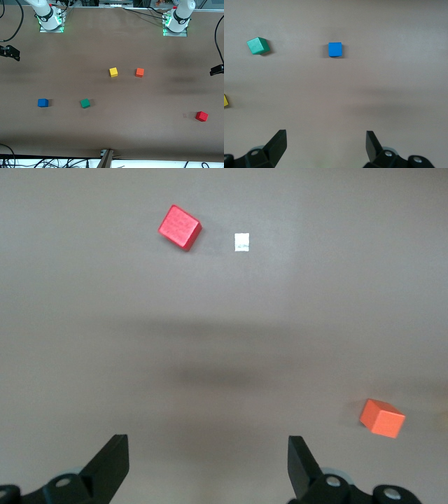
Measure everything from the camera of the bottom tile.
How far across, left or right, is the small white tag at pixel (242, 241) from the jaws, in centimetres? Around 3.7 cm right.
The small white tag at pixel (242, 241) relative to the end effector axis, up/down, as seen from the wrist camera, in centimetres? Jog 20.3 cm up.
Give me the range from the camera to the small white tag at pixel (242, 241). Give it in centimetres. Close to 47.1 cm.
